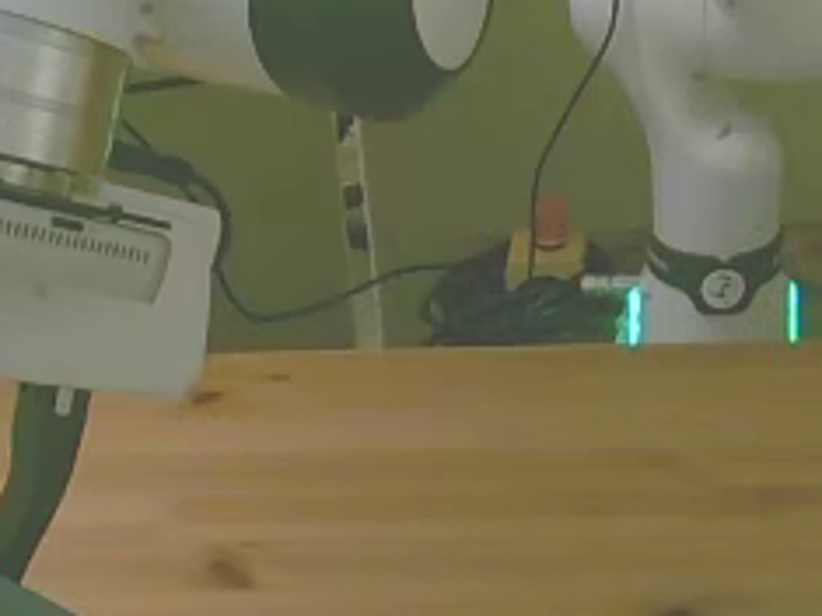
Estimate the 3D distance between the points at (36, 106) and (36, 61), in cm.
1.5
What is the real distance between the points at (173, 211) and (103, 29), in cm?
8.3
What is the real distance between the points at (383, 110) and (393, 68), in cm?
2.4
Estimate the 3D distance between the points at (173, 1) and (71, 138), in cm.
7.8
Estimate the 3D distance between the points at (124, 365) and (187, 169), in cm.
8.3
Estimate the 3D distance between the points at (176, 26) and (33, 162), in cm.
8.7
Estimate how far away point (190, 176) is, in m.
0.551
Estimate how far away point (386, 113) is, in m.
0.520
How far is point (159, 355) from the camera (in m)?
0.546
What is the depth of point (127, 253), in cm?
52.8
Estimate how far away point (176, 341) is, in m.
0.550
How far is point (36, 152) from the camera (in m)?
0.463
